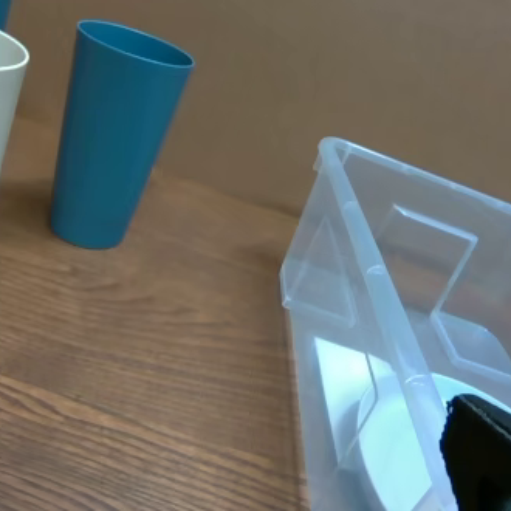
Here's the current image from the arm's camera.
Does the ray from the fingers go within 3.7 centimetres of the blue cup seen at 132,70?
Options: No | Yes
No
